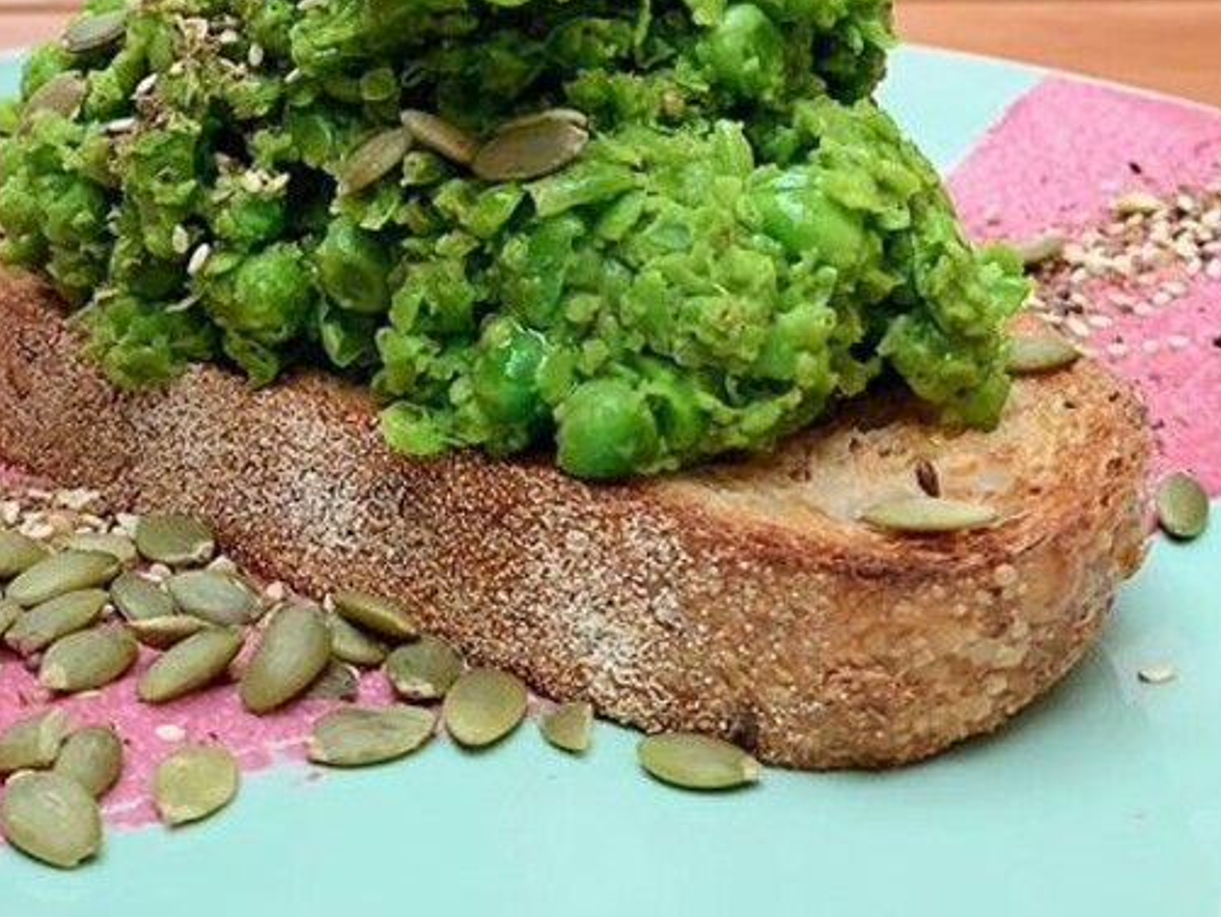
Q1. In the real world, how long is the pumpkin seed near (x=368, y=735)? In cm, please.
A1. I'd guess 1.2 centimetres.

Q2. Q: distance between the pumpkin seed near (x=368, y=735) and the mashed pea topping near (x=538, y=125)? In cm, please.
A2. The distance is about 6.5 centimetres.

